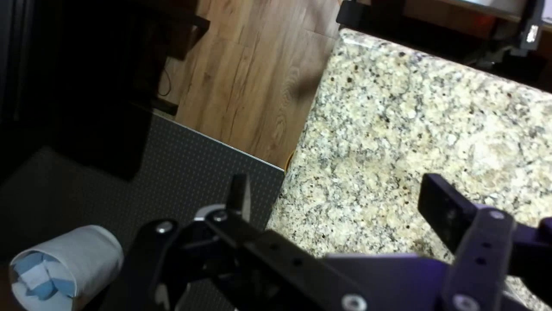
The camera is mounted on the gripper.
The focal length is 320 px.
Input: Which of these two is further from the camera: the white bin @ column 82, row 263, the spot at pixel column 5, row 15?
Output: The white bin @ column 82, row 263
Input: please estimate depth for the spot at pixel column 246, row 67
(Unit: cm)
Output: ~137.7 cm
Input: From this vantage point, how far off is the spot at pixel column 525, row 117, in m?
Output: ~0.362 m
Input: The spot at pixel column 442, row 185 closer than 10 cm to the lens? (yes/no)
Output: No
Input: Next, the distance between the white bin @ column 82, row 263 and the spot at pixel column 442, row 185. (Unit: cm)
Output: ~176.6 cm
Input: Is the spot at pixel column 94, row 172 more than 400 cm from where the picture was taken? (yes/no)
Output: No
